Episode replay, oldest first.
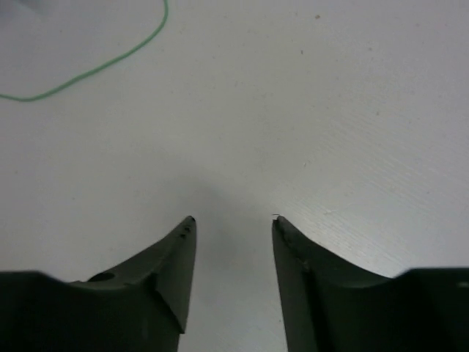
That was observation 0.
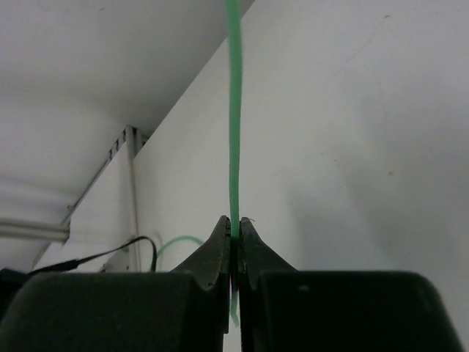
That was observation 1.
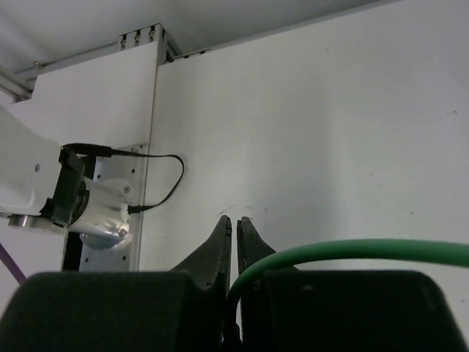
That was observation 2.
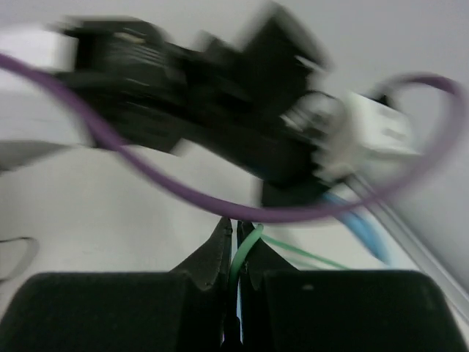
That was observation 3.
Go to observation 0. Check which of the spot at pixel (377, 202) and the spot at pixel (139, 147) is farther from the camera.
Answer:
The spot at pixel (139, 147).
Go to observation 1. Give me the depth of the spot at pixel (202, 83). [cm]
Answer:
38.4 cm.
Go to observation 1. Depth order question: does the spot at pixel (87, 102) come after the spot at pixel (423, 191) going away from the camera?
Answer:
Yes.
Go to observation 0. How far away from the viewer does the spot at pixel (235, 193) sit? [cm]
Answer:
30.0 cm.
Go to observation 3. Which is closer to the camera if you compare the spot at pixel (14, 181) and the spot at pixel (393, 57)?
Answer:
The spot at pixel (393, 57).
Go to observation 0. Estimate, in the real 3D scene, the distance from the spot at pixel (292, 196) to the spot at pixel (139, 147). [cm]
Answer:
17.7 cm.
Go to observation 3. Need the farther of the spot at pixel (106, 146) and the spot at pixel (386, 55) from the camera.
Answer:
The spot at pixel (386, 55).
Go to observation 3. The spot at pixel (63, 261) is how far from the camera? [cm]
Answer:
52.8 cm.
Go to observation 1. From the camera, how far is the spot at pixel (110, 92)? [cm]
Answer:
50.6 cm.
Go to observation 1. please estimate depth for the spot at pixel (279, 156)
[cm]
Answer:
25.2 cm.
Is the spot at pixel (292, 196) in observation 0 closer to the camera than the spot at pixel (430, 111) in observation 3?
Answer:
Yes.
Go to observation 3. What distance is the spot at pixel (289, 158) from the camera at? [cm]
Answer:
24.2 cm.
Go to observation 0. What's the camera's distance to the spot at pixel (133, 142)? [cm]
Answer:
32.7 cm.
